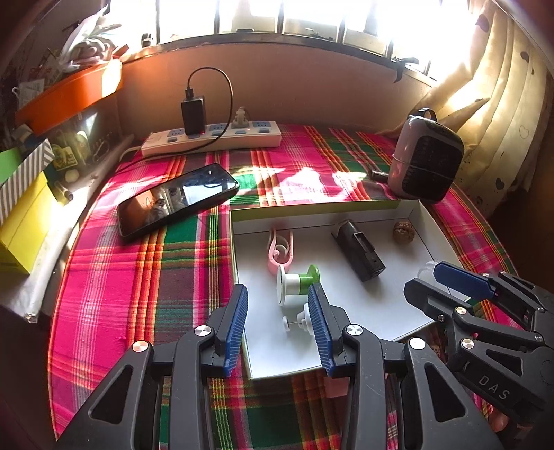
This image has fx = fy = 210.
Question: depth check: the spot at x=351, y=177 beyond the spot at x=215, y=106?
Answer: nope

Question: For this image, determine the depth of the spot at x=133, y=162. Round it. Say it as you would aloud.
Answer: twelve inches

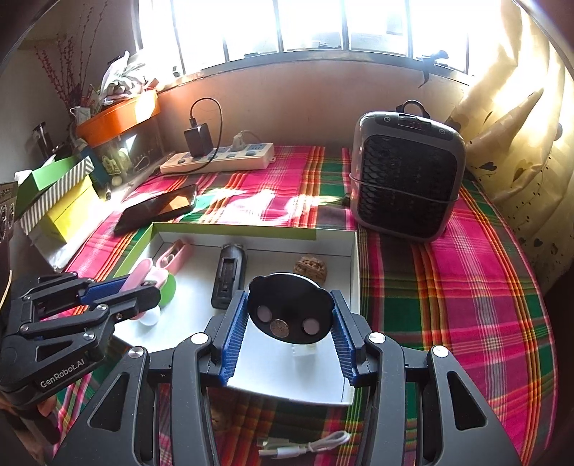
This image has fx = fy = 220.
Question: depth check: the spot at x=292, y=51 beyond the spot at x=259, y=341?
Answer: yep

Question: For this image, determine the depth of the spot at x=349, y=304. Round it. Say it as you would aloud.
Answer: seven inches

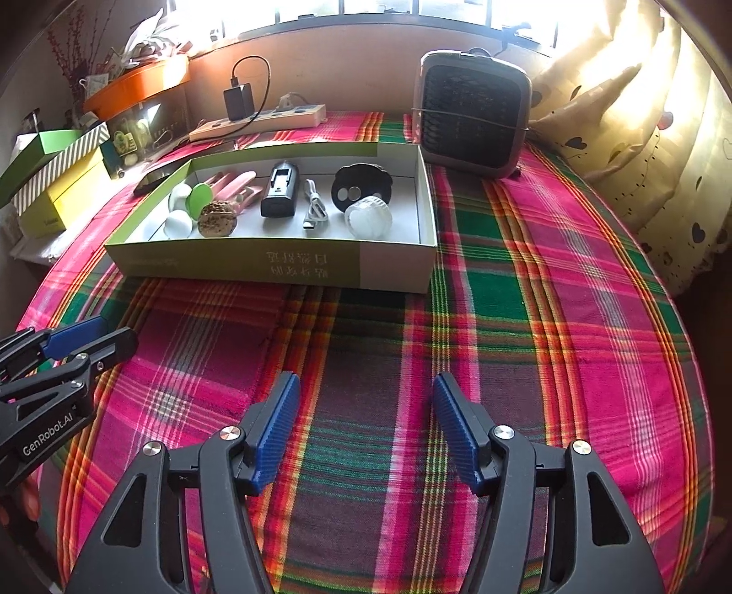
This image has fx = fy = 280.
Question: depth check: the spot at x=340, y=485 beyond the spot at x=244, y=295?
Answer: nope

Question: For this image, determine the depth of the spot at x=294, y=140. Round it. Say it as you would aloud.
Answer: thirteen inches

